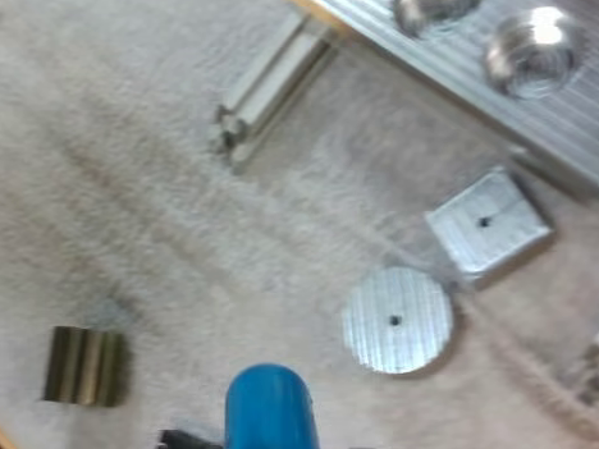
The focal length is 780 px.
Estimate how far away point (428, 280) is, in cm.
35.3
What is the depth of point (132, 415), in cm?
43.2
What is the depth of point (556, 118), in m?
0.315
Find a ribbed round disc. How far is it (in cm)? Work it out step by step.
Pixel: (398, 316)
Endpoints: (344, 321), (453, 321)
Span in pixels = 453 - 344 = 109 px
Physical span ~ 4.9 cm
Depth = focal length * physical span / span in pixels = 780 * 4.9 / 109 = 35.1 cm
